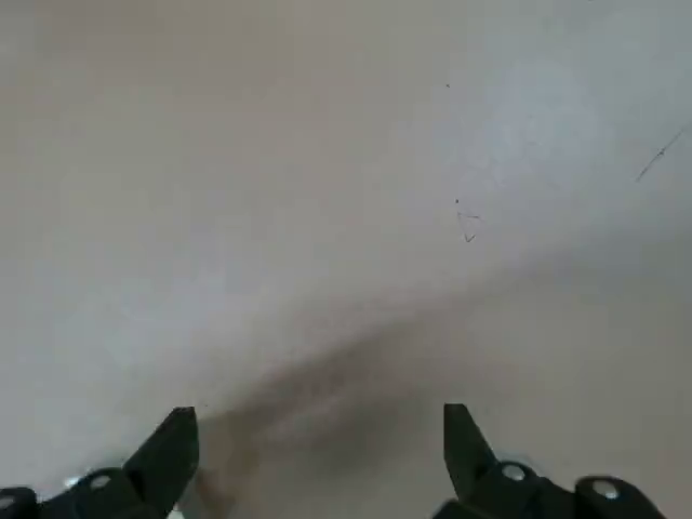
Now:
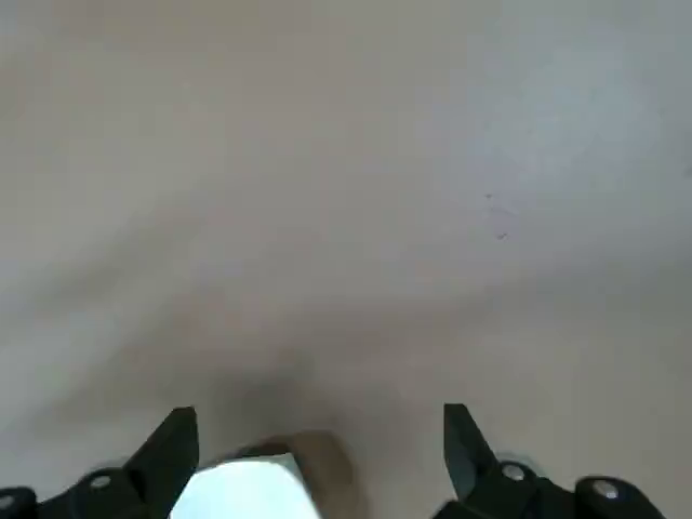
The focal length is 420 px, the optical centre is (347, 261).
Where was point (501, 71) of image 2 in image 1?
[458, 87]
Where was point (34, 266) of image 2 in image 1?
[24, 281]
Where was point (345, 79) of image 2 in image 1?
[313, 96]
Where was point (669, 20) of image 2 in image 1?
[608, 38]
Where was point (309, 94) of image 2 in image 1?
[280, 111]
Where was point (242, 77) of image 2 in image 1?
[216, 96]
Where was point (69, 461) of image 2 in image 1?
[68, 465]
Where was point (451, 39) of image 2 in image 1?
[411, 57]
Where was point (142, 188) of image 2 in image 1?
[125, 204]
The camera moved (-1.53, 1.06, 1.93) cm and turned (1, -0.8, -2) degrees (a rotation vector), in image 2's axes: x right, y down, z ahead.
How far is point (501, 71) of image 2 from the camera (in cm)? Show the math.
Match in image 1: (458, 87)
Lens distortion: small
Without the rotation = (458, 87) rotated by (-1, 0.8, 2) degrees = (469, 99)
Parallax in x = 469 - 501 = -32 px
Pixels from centre = 469 - 347 = 122 px
Depth = (focal length × move right - pixels from centre × move ahead) / parallax = (420 × (-1.53) - 122 × 1.93) / (-32) = (-642.6 - 235.46) / (-32) = -878.06 / (-32) = 27.4 cm
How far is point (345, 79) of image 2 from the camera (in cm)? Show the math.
Match in image 1: (313, 96)
Lens distortion: small
Without the rotation = (313, 96) rotated by (-1, 0.8, 2) degrees = (325, 104)
Parallax in y = 104 - 79 = 25 px
Pixels from centre = 104 - 261 = -157 px
Depth = (focal length × move down - pixels from centre × move ahead) / parallax = (420 × 1.06 - (-157) × 1.93) / 25 = (445.2 - (-303.01)) / 25 = 748.21 / 25 = 29.9 cm
